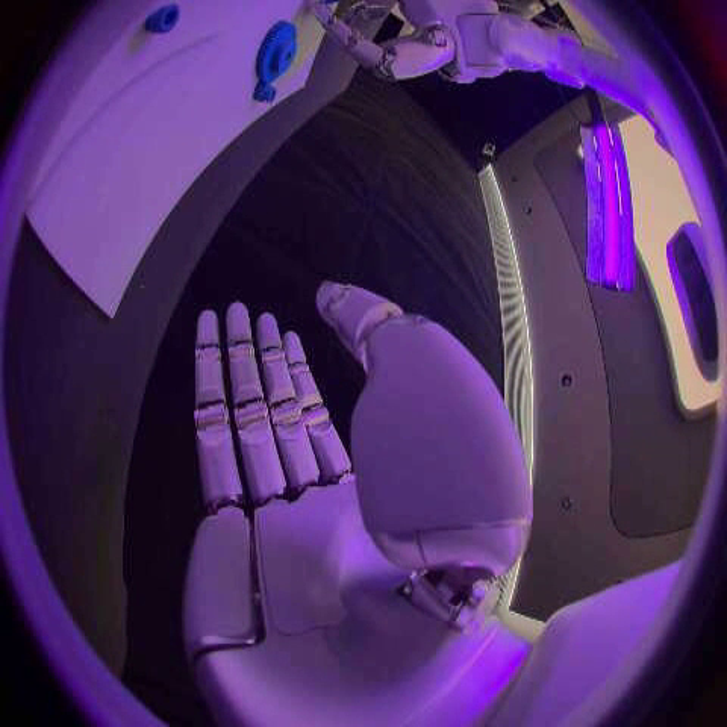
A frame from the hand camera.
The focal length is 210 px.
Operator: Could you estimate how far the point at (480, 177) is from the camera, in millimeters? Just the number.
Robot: 1829
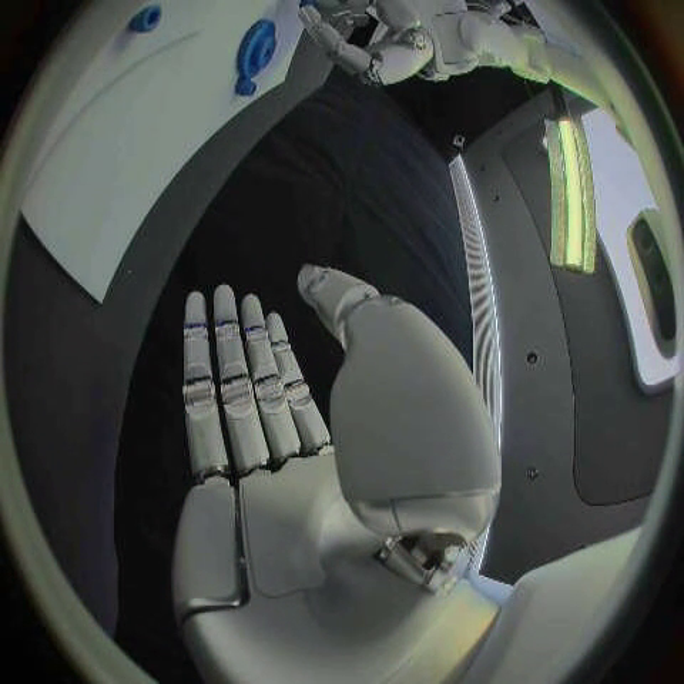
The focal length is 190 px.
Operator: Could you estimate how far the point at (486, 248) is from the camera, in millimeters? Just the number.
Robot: 1441
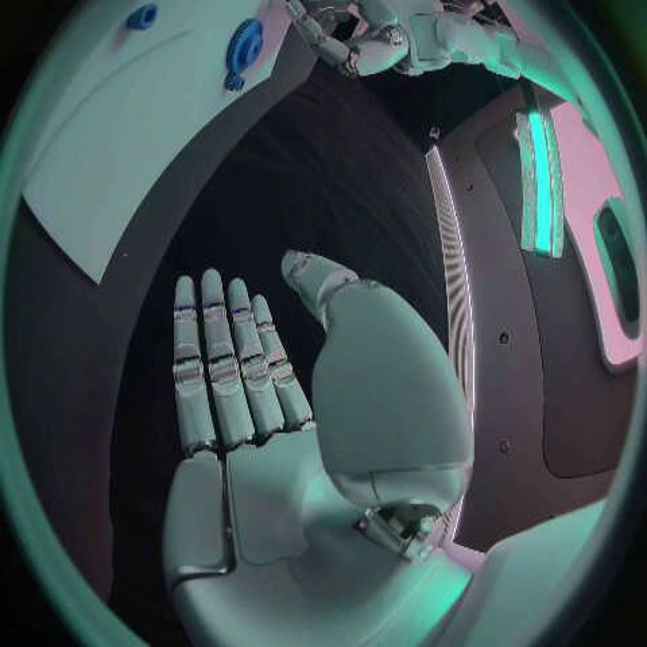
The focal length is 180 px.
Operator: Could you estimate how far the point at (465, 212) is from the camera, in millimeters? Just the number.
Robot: 1380
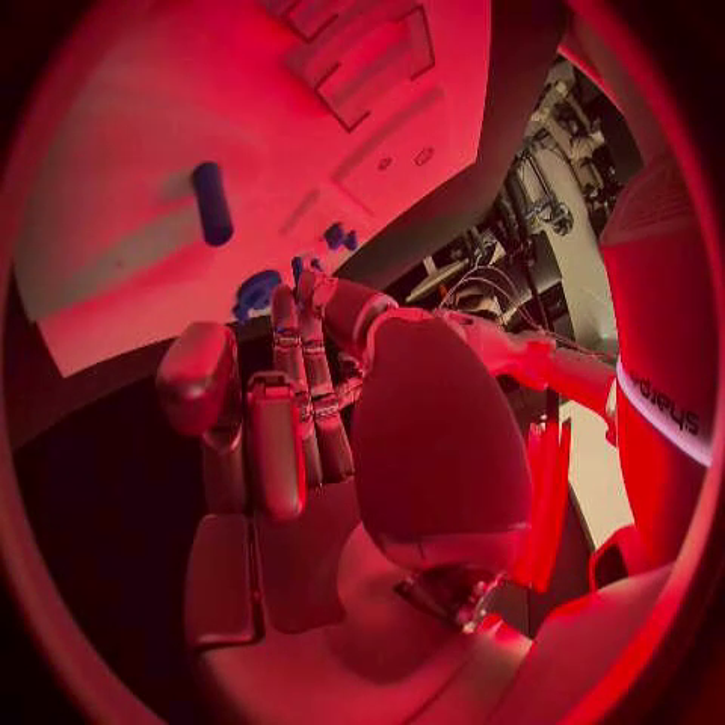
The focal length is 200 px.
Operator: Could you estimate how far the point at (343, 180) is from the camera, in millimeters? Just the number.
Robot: 159
